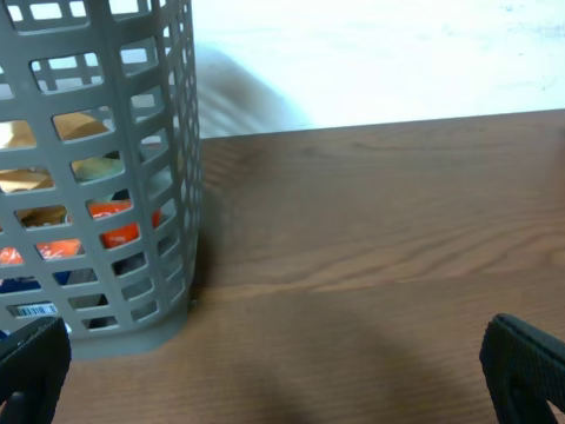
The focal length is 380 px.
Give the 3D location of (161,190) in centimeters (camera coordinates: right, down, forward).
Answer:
(-6.8, -1.2, 21.4)

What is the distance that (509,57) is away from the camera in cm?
58.4

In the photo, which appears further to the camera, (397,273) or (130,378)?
(397,273)

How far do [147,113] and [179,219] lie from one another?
0.07 m

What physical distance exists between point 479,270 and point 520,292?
0.04 m

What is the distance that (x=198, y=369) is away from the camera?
0.27m

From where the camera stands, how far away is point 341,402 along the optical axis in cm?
25.0

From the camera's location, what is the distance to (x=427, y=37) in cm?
55.5

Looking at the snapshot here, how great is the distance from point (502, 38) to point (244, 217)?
0.48 metres

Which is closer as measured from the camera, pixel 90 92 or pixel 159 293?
pixel 90 92

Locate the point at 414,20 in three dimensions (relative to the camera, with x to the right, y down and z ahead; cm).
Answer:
(18.8, -27.1, 54.0)

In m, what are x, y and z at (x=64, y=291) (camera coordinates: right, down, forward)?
(-0.128, 0.046, 0.220)

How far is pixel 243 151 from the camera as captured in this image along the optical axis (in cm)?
56.9

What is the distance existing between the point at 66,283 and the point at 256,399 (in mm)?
141

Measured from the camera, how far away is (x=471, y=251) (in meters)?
0.36

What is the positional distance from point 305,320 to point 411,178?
0.26 meters

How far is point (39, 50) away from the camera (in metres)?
0.14

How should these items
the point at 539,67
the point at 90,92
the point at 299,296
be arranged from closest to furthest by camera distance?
the point at 90,92 < the point at 299,296 < the point at 539,67

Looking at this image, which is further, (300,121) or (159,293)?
(300,121)

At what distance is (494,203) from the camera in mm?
428

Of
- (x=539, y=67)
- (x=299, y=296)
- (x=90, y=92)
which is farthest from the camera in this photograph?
(x=539, y=67)

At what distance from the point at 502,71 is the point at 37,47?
25.58 inches

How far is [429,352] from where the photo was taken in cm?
27.7
